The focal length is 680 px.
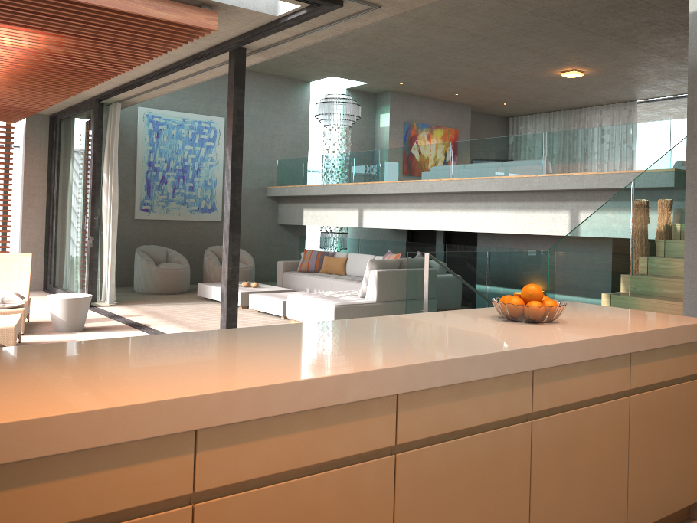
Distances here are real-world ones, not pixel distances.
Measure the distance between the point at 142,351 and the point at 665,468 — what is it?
2.21 metres

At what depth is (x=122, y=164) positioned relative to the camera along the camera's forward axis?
12.2 metres

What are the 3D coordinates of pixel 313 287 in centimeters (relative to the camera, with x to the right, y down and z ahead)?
(-56, 41, 1097)

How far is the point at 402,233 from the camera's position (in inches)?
534

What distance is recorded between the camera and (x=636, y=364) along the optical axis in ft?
8.94

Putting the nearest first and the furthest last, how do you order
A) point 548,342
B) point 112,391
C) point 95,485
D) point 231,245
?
point 95,485 → point 112,391 → point 548,342 → point 231,245

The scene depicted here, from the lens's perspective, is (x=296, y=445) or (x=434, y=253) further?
(x=434, y=253)

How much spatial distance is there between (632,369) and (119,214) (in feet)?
35.9

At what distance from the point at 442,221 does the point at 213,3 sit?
5.94 m

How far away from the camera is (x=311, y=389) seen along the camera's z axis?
1759mm

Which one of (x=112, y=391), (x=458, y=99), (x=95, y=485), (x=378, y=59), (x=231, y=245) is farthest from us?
(x=458, y=99)

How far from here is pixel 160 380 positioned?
1.69 m

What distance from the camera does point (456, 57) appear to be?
38.8ft

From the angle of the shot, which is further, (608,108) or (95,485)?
(608,108)

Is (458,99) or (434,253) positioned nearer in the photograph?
(434,253)

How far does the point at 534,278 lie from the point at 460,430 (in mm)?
7157

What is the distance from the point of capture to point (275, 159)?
1406cm

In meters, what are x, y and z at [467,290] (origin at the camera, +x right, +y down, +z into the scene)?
(1.45, 0.35, 8.23)

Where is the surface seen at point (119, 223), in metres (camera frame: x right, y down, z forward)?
(-4.11, -0.68, 12.23)

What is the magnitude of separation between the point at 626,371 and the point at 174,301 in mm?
8676

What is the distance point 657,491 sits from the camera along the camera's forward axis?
9.41 feet

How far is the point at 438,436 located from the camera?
2.10 meters

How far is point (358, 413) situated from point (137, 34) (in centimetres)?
449
